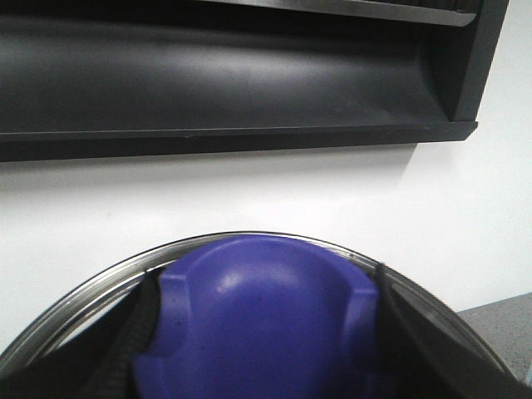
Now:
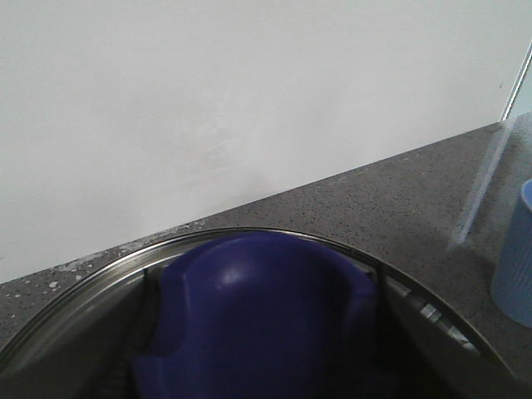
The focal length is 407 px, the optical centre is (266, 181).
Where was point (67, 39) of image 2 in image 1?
[250, 230]
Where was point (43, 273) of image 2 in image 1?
hidden
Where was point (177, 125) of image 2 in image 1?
hidden
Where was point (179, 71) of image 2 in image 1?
hidden
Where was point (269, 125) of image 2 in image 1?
hidden
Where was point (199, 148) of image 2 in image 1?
hidden
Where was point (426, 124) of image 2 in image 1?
[490, 285]
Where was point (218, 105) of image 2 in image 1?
hidden
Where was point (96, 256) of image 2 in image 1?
hidden
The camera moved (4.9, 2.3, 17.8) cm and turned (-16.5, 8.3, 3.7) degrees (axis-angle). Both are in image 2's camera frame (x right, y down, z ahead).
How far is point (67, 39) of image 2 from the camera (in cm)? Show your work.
In image 1: (250, 230)
Lens distortion: small
Corrected for the turn = (250, 230) rotated by (16.5, -8.3, -3.7) degrees = (189, 115)
Parallax in x = 189 - 67 = 122 px
Pixels from centre = 189 - 266 = -77 px
Depth = (focal length * move right - pixels from centre * move ahead) / parallax = (407 * 4.9 - (-77) * 17.8) / 122 = (1994.3 - (-1370.6)) / 122 = 3364.9 / 122 = 27.6 cm
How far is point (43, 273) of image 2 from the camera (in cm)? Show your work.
In image 1: hidden, so can't triangulate
Depth: about 36.3 cm
